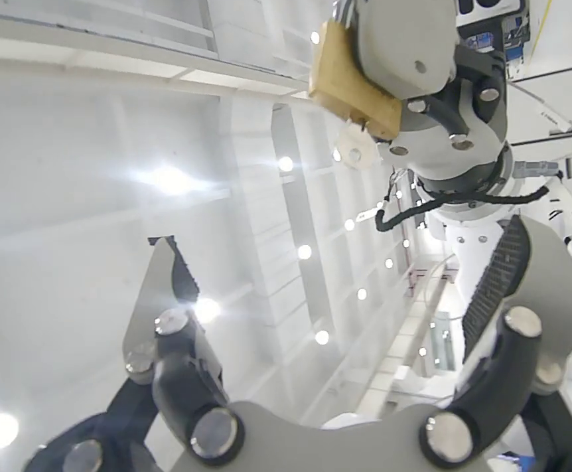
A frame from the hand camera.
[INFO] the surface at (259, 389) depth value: 4.37 metres
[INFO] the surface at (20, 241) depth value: 2.64 metres
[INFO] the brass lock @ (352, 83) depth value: 0.14 metres
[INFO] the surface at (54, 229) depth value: 2.83 metres
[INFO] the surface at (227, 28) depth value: 3.87 metres
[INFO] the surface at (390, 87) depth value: 0.14 metres
